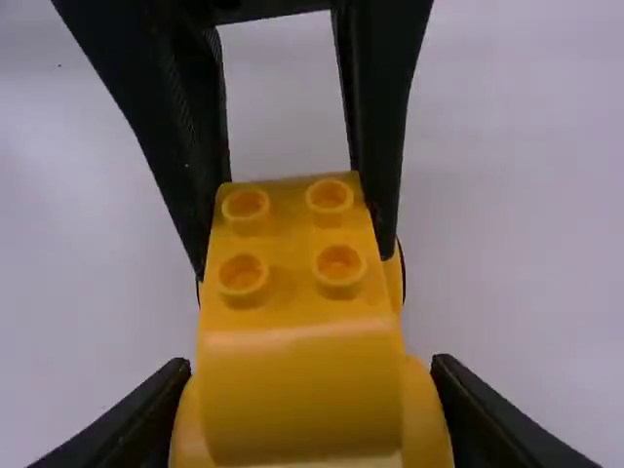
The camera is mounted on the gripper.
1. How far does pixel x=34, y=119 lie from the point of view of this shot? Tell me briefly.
Pixel x=34, y=119 lies at roughly 21.6 cm from the camera.
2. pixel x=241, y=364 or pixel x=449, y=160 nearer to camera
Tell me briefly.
Measured from the camera, the closer of pixel x=241, y=364 and pixel x=449, y=160 is pixel x=241, y=364.
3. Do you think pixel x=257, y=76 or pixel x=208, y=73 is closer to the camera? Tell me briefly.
Of pixel x=257, y=76 and pixel x=208, y=73, the shallower in depth is pixel x=208, y=73.
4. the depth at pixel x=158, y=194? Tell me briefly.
The estimated depth of pixel x=158, y=194 from the camera is 17.2 cm.
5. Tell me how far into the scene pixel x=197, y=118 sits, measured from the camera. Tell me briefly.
From where the picture was taken, pixel x=197, y=118 is about 8.9 cm away.
